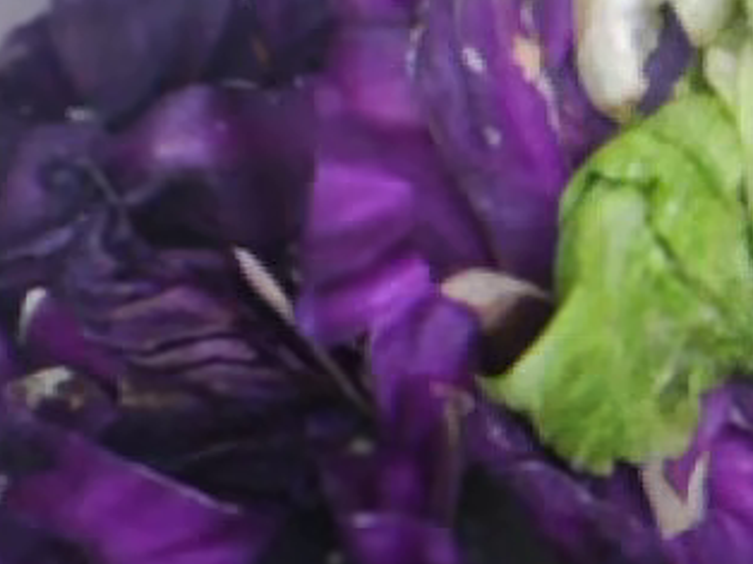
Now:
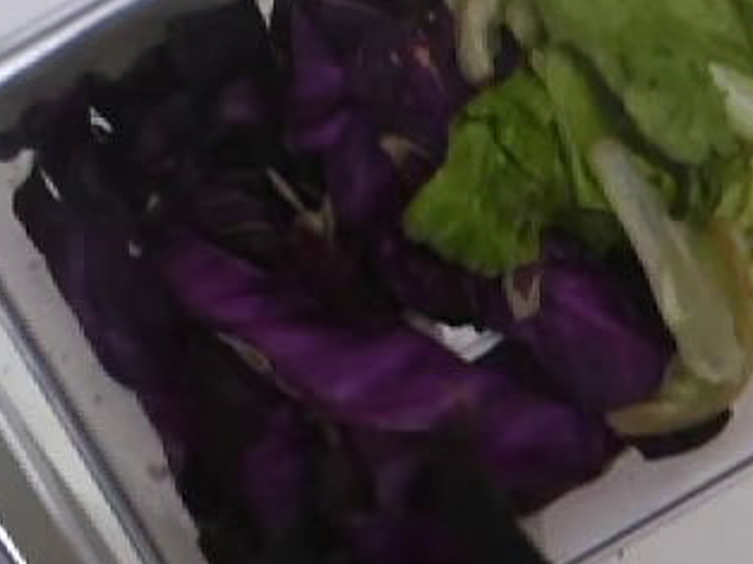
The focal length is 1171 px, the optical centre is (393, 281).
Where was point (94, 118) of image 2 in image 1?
out of view
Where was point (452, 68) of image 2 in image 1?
[568, 79]
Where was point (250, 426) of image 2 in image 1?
out of view
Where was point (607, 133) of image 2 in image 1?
out of view
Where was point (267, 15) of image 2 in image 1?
out of view
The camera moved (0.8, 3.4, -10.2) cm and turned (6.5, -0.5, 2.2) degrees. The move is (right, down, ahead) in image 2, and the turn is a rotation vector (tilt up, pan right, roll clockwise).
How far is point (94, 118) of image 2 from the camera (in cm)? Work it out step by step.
Same point in image 1: out of view, so can't triangulate
Estimated depth: about 23.4 cm
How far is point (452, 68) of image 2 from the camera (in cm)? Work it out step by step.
Same point in image 1: (568, 79)
Lens distortion: small
Without the rotation = (568, 79) rotated by (-6.5, 0.5, -2.2) degrees = (571, 207)
Disparity in y = 207 - 68 = 139 px
Pixels from centre = 207 - 281 = -74 px
Depth = (focal length * move down - pixels from centre * move ahead) / disparity = (1171 * 3.4 - (-74) * (-10.2)) / 139 = (3981.4 - 754.8) / 139 = 3226.6 / 139 = 23.2 cm
